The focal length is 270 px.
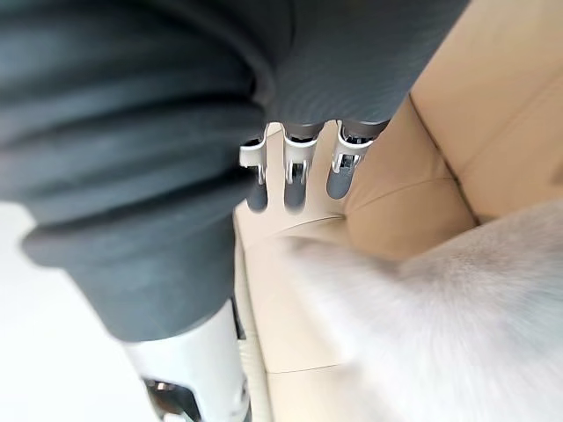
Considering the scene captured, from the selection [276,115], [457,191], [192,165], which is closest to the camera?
[192,165]

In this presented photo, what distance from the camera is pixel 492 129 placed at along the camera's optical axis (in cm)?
30.5

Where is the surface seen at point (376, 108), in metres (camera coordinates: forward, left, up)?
(0.081, -0.031, 0.035)

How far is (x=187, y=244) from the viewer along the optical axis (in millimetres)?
61

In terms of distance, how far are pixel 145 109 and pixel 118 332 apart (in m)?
0.055

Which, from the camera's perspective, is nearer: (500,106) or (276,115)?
(276,115)

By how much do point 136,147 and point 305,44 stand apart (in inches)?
1.74

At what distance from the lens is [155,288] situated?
61mm

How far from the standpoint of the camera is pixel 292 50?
0.062 m

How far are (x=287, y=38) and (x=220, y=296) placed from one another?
2.55 inches

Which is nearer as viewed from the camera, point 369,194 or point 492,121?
point 492,121

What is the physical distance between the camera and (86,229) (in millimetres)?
52

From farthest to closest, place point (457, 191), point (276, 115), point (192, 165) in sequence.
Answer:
point (457, 191)
point (276, 115)
point (192, 165)

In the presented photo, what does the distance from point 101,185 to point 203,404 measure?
7.2cm

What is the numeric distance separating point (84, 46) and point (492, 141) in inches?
15.59

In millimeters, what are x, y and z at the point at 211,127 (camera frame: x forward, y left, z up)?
(53, 13, 19)

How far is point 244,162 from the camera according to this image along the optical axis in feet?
0.403

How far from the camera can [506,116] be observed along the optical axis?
285 millimetres

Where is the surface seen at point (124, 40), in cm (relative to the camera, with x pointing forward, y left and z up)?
(3.9, 2.2, 2.7)

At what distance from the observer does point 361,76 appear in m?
0.071

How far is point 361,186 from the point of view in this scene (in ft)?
1.553

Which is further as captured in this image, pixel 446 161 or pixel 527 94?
pixel 446 161

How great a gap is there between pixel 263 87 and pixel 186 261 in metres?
0.044
